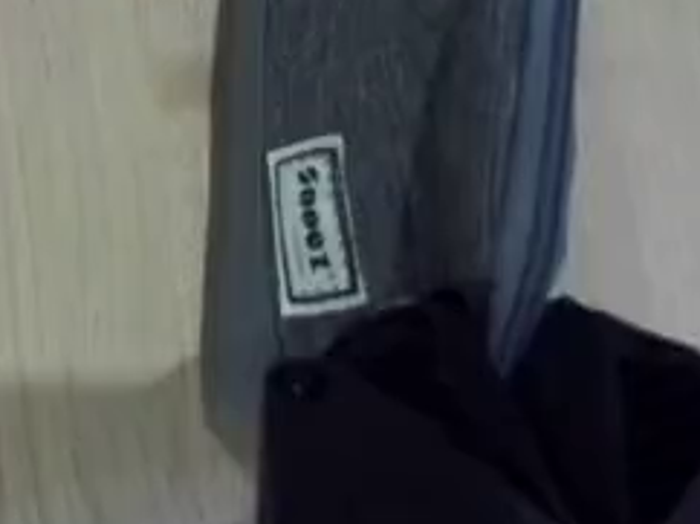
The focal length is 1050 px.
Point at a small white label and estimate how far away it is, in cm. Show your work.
Pixel: (313, 233)
Edge pixels: (308, 141), (325, 311)
Size in the image = √((325 - 308)² + (311 - 141)²) = 171 px
Real size ≈ 3.8 cm
Distance from the camera = focal length × real size / size in the image = 1050 × 3.8 / 171 = 23.3 cm
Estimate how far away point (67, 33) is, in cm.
26.9
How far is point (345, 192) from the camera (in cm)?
23.0
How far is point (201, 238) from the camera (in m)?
0.266
